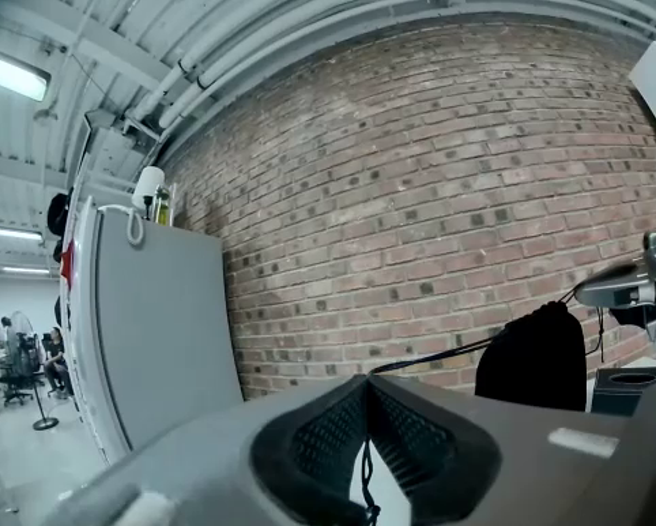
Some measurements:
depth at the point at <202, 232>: 108.3 centimeters
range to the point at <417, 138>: 61.6 centimeters
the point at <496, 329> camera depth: 45.8 centimeters
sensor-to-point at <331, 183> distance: 74.3 centimeters
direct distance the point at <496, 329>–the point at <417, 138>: 67.8 centimeters
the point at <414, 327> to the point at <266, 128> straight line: 111.7 centimeters
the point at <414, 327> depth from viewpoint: 56.8 centimeters
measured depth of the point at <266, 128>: 94.8 centimeters
